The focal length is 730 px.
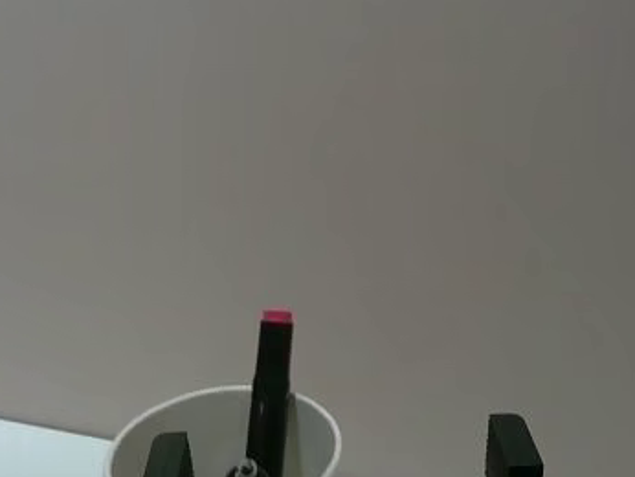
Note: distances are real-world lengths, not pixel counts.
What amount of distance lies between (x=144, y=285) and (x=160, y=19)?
153 mm

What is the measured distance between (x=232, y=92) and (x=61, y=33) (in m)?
0.106

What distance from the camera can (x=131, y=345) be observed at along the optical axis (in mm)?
443

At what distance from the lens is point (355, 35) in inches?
13.01

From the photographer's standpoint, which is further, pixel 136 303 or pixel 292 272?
pixel 136 303

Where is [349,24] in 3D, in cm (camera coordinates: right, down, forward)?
(1.5, -9.8, 33.0)

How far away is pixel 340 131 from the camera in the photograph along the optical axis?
1.142 feet

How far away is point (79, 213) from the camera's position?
426 millimetres

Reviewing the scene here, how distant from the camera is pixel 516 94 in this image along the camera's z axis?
0.311 meters

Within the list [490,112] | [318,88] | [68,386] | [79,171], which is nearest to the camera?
[490,112]

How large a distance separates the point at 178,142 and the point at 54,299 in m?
0.147

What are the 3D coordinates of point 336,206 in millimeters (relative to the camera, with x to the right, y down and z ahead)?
(10, -16, 362)

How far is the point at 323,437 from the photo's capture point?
0.927 ft

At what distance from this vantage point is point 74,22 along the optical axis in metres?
0.385

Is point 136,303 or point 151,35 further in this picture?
point 136,303

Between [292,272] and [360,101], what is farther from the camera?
[292,272]

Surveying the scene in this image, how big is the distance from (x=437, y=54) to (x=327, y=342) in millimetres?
162

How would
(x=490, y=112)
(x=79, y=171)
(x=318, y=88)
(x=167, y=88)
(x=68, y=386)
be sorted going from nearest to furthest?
1. (x=490, y=112)
2. (x=318, y=88)
3. (x=167, y=88)
4. (x=79, y=171)
5. (x=68, y=386)

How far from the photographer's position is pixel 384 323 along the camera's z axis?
1.223 feet

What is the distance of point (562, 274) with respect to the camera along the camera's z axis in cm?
32.8

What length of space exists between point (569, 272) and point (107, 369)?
0.939 feet

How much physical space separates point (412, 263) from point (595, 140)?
4.06 inches

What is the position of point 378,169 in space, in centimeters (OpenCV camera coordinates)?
(2.9, -3.3, 34.7)
